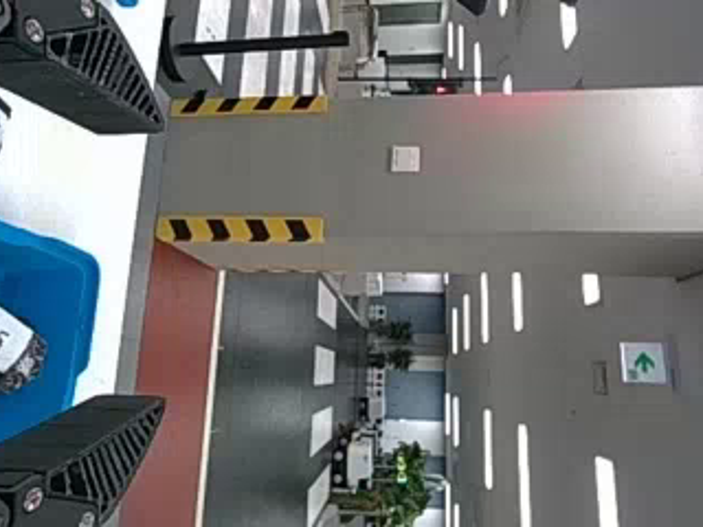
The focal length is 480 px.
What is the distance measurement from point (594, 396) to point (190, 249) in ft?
10.871

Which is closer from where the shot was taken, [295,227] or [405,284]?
[295,227]

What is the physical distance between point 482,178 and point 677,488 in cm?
213.1

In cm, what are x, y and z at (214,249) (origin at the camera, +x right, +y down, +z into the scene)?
(-69.5, -7.3, 238.8)

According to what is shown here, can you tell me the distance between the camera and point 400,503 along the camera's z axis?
26.426ft

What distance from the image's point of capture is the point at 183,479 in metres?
2.641

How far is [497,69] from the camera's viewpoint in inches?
284.24

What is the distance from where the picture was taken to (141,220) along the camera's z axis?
211.8 cm

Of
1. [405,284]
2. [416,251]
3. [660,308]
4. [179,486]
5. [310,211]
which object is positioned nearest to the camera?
[310,211]

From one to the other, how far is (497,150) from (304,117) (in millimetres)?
904

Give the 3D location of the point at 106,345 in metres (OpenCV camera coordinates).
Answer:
(-0.334, 0.112, 0.637)

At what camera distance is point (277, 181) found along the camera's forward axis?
2.194 meters

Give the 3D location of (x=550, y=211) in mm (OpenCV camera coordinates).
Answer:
(839, -219, 2040)

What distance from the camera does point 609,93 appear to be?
2.155 meters

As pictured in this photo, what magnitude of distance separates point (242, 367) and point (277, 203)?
6.206 ft

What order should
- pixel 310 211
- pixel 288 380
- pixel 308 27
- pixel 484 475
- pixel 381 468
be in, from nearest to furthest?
pixel 310 211, pixel 288 380, pixel 308 27, pixel 484 475, pixel 381 468

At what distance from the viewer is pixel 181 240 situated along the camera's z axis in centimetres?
223.5

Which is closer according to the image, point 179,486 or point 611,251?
point 611,251

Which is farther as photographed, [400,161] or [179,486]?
[179,486]

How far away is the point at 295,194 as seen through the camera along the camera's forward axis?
2.169 meters

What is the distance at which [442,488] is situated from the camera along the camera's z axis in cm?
1090.4

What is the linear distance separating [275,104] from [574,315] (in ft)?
11.002

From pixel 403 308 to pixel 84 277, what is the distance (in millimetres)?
11865
